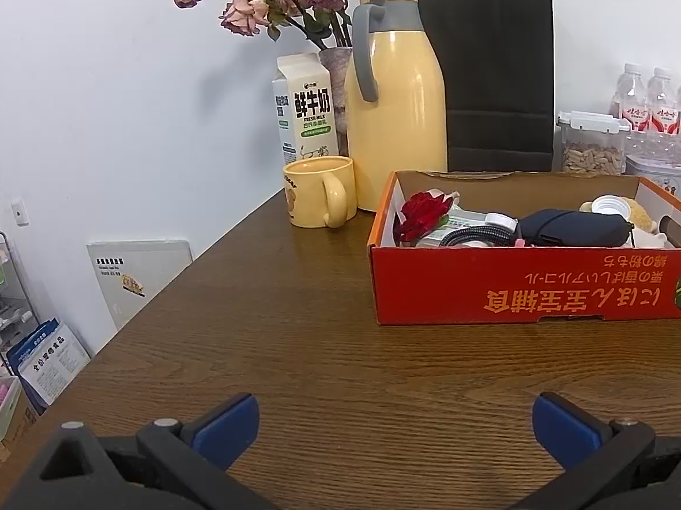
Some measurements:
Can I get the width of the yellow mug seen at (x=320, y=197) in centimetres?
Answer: 9.3
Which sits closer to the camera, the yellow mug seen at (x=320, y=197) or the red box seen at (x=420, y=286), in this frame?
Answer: red box
